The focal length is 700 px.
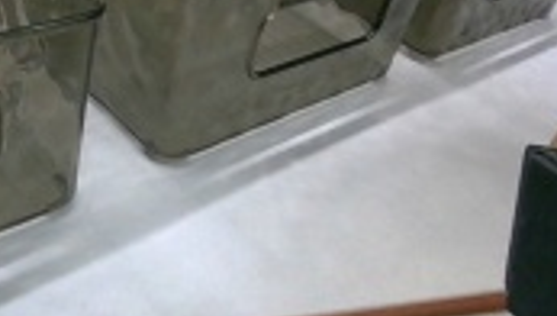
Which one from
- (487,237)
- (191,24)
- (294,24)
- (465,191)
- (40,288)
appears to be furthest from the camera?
(294,24)

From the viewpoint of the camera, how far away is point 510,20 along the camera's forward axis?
16.95 inches

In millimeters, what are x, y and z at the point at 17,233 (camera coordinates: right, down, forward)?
(-85, 25, 220)

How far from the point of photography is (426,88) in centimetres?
36.3

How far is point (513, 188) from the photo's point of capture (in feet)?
1.03

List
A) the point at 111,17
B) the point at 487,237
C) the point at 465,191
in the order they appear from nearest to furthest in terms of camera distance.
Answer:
1. the point at 111,17
2. the point at 487,237
3. the point at 465,191

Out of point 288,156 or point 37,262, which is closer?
point 37,262

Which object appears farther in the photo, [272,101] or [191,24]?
[272,101]

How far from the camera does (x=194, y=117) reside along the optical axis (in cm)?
25.8

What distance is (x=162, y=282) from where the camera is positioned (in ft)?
0.73

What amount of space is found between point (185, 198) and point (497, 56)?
234 mm

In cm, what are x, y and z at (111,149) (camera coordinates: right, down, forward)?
(-6.5, -0.3, 26.4)

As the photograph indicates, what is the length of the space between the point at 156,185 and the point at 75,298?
0.06 meters

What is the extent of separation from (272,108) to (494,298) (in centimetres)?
11.1

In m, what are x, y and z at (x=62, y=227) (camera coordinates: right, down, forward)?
(-0.072, 0.023, 0.227)

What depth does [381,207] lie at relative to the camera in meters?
0.28

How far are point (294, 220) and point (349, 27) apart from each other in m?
0.13

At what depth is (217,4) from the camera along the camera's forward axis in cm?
22.6

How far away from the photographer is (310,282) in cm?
24.0

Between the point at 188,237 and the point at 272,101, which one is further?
the point at 272,101

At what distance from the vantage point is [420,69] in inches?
14.85

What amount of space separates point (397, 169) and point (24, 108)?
0.545ft

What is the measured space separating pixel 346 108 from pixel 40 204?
157mm
